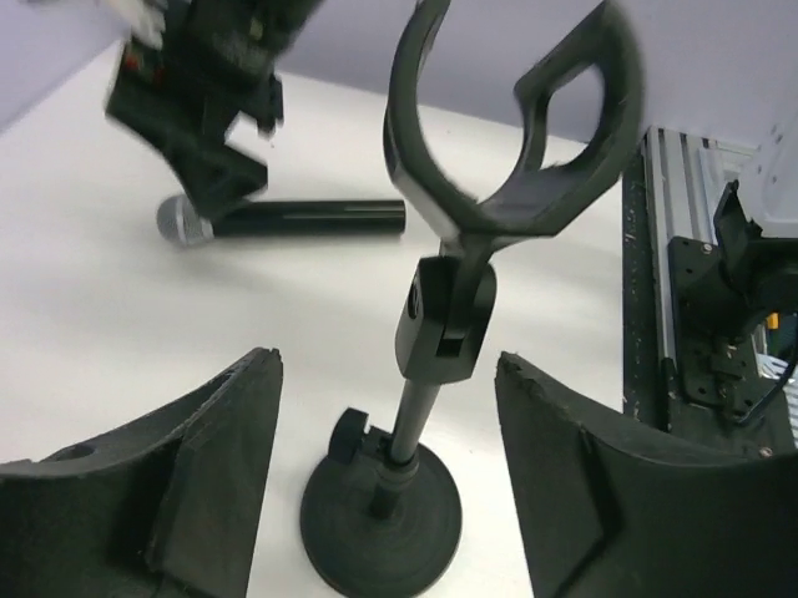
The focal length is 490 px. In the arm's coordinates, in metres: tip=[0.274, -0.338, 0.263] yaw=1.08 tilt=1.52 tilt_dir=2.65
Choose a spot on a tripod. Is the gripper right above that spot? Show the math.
Tripod: at (380, 516)
Where the gripper would land: (380, 469)
Offset right in the picture ≈ 0.003 m
Offset up in the picture ≈ 0.009 m, ignoring height (the point only appears below the landing spot because of the viewpoint)
Picture right, in the arm's axes = (cos(yaw), sin(yaw)) = (cos(1.08), sin(1.08)) = (0.471, 0.882)
Picture up, in the arm's axes = (-sin(yaw), cos(yaw)) = (-0.882, 0.471)
Move = offset right × picture right + offset up × picture up = 0.003 × (0.471, 0.882) + 0.009 × (-0.882, 0.471) = (-0.007, 0.007) m
Target = tip + move = (0.274, -0.338) + (-0.007, 0.007) = (0.267, -0.331) m
Length of the move = √((-0.007)² + 0.007²) = 0.010 m
Lined up (within 0.02 m)? 0.010 < 0.02, so yes
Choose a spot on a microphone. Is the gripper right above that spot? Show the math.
Microphone: at (337, 217)
Where the gripper would land: (380, 469)
Offset right in the picture ≈ -0.044 m
Offset up in the picture ≈ 0.275 m
Picture right, in the arm's axes = (cos(yaw), sin(yaw)) = (cos(1.08), sin(1.08)) = (0.471, 0.882)
Picture up, in the arm's axes = (-sin(yaw), cos(yaw)) = (-0.882, 0.471)
Move = offset right × picture right + offset up × picture up = -0.044 × (0.471, 0.882) + 0.275 × (-0.882, 0.471) = (-0.263, 0.091) m
Target = tip + move = (0.274, -0.338) + (-0.263, 0.091) = (0.011, -0.247) m
Length of the move = √((-0.263)² + 0.091²) = 0.278 m
Lined up (within 0.02 m)? 0.278 ≥ 0.02, so no
